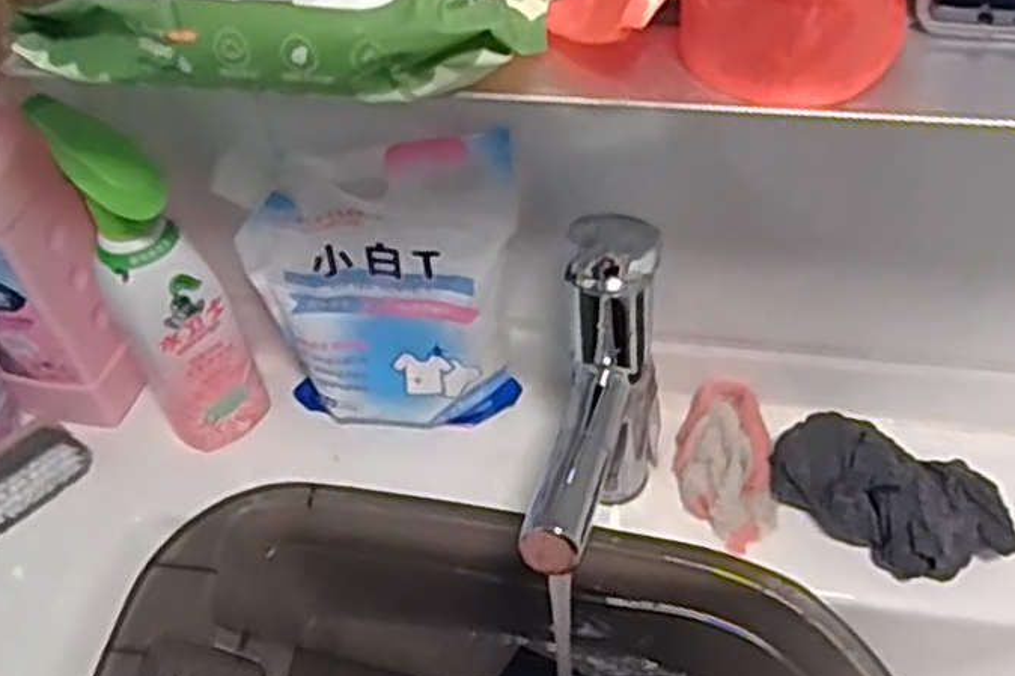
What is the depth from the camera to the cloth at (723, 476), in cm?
64.0
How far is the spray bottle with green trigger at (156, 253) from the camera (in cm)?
62.4
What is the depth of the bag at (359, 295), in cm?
61.2
